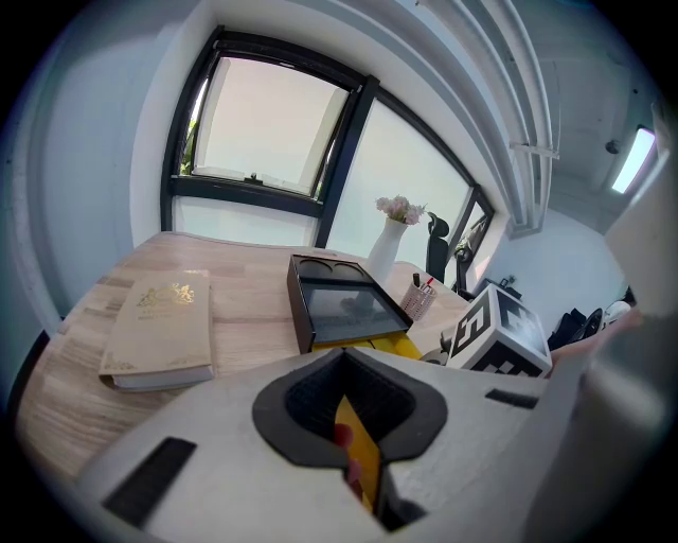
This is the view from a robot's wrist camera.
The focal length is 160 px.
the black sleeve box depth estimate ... 29.5 cm
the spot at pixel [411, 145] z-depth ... 100.5 cm
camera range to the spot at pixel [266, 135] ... 74.2 cm
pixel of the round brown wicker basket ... not in frame
